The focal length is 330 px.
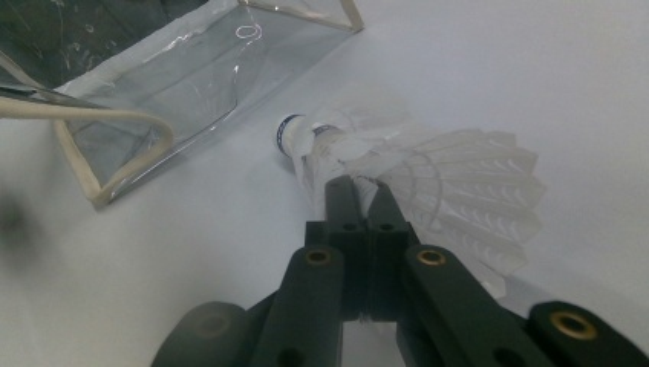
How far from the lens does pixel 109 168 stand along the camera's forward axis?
0.773 feet

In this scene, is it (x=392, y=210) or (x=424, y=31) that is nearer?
(x=392, y=210)

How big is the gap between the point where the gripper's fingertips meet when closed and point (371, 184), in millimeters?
13

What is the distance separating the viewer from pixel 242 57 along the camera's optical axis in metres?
0.309

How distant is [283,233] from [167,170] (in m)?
0.111

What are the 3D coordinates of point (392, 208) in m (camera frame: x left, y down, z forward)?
(-0.018, 0.007, 0.089)

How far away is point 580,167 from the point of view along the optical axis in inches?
5.75

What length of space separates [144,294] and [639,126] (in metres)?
0.248

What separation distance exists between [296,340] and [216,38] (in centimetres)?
37.1

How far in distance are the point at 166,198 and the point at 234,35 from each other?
8.41 inches

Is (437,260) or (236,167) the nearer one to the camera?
(437,260)

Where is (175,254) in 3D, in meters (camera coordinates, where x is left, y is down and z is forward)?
(0.079, 0.038, 0.176)

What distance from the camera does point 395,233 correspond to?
0.254ft

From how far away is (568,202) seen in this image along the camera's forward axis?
13.7 centimetres

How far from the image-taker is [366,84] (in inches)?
9.00

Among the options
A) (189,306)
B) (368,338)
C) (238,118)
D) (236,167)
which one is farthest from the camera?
(238,118)

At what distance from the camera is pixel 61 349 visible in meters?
0.157

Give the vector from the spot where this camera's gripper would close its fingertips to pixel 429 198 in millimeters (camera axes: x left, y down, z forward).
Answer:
(-33, 0, 21)

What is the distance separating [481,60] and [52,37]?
410mm

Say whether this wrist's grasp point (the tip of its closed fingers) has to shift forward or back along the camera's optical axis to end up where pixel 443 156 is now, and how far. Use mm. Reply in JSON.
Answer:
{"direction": "forward", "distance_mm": 23}

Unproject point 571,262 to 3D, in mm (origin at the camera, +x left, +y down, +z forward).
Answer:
(-92, 30, 122)

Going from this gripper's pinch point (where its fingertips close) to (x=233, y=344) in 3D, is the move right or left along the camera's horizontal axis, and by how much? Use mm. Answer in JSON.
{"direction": "left", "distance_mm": 23}

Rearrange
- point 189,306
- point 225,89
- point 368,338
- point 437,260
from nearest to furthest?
point 437,260 < point 368,338 < point 189,306 < point 225,89

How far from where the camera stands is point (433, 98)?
7.93 inches

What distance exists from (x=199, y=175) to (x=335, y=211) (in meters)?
0.150

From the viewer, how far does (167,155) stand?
0.762ft

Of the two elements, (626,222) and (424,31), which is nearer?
(626,222)
